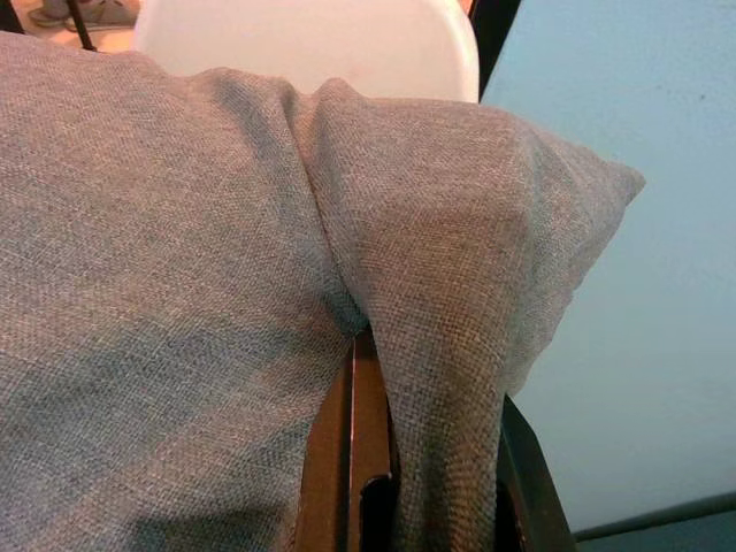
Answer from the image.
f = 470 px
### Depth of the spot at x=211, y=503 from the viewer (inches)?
3.3 in

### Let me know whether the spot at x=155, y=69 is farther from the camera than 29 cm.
no

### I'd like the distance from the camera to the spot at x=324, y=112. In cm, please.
12.2 cm

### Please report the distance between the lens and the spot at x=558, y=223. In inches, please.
4.3 in

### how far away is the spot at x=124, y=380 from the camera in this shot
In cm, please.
8.8 cm

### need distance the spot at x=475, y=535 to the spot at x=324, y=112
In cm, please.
10.1 cm

